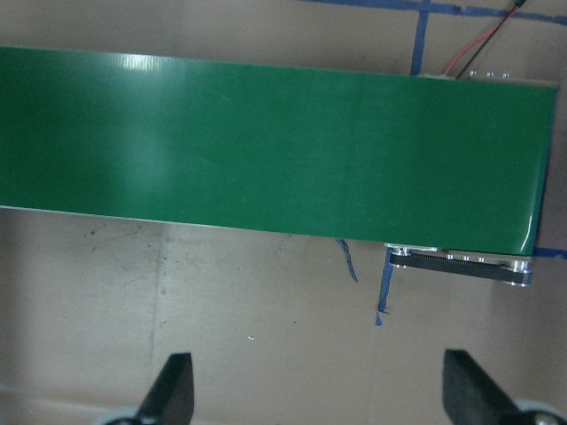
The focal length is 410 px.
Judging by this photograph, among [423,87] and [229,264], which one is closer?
[423,87]

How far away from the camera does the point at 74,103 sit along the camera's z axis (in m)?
0.377

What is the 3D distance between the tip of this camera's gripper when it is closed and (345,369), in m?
0.330

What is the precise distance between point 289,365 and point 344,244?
0.151 meters

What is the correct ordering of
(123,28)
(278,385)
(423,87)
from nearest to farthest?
(423,87), (123,28), (278,385)

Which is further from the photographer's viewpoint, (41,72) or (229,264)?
(229,264)

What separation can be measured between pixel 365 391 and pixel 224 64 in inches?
14.84

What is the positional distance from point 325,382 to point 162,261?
228 mm

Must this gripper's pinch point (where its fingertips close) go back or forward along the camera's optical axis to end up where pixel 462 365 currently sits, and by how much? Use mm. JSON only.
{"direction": "back", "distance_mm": 29}

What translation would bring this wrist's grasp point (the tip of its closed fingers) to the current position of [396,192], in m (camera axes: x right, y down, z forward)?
(0.088, -0.076, 0.209)

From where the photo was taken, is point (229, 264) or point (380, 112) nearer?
point (380, 112)

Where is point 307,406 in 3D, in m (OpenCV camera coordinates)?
(0.026, 0.222, 0.470)

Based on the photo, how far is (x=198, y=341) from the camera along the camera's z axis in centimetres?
46.8

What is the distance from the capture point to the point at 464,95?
358 mm

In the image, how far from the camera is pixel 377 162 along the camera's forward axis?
0.368m

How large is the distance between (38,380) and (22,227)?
0.182m

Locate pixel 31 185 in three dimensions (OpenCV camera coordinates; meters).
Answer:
(-0.238, -0.025, 0.386)

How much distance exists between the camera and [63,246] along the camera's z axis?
0.465 meters

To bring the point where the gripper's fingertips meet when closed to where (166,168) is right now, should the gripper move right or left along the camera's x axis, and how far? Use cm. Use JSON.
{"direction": "left", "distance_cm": 12.1}

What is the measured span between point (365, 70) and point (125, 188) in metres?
0.266

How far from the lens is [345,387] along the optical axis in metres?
0.465

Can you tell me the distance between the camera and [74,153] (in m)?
0.381

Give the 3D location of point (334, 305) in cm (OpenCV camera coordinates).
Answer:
(5.4, 10.3, 45.6)

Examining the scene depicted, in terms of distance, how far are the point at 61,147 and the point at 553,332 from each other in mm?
539

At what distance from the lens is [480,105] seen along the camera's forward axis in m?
0.358

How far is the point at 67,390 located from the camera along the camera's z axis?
1.582 ft

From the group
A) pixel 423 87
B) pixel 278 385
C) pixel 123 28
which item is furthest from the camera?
pixel 278 385
